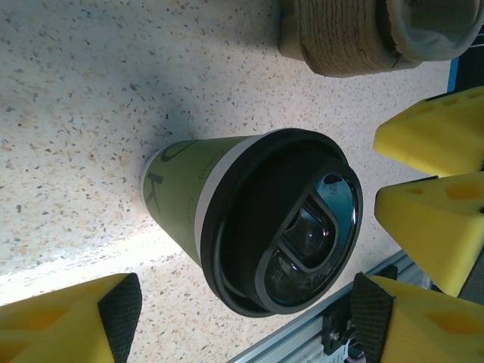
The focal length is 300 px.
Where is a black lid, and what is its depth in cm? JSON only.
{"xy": [281, 224], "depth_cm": 10.3}
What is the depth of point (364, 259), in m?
0.438
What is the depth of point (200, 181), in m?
0.127
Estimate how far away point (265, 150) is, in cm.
11.7
